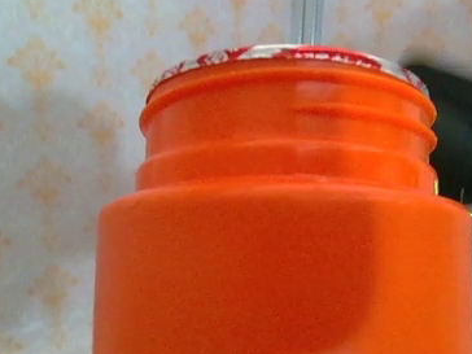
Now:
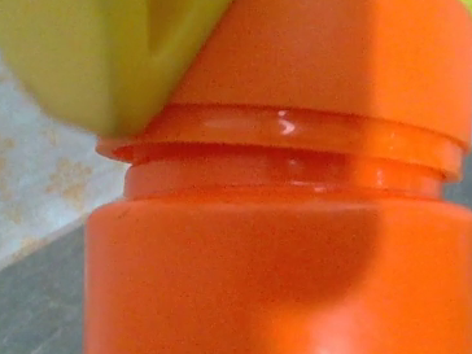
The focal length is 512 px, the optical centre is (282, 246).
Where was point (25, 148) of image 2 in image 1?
[85, 286]
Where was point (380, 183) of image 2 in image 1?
moved
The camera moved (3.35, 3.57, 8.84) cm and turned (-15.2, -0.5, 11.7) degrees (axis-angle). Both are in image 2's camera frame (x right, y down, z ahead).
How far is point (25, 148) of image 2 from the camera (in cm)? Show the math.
Match in image 1: (85, 286)
Lens distortion: small
With the camera's turn undone = (85, 286) rotated by (15.2, 0.5, -11.7) degrees = (88, 189)
Parallax in x = 88 − 25 = 63 px
Pixels from centre = 88 − 282 = -194 px
Depth = (focal length × move right − pixels from centre × move ahead) ÷ parallax = (512 × 3.35 − (-194) × 8.84) ÷ 63 = (1715.2 − (-1714.96)) ÷ 63 = 3430.16 ÷ 63 = 54.4 cm
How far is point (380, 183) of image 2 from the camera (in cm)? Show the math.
Match in image 1: it moved, so can't triangulate
Depth ≈ 5.8 cm
